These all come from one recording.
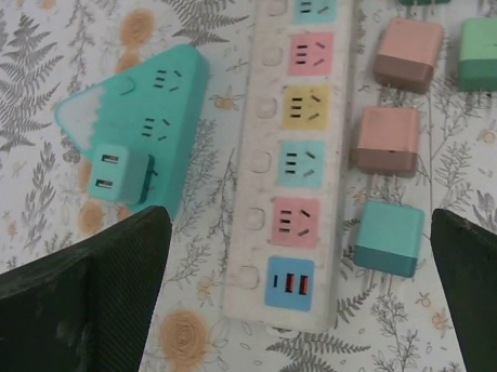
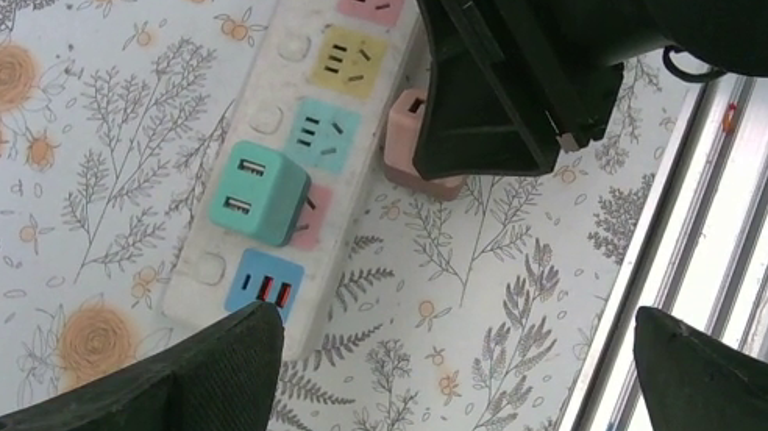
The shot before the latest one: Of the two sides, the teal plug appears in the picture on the right.
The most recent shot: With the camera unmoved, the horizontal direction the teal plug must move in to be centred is right.
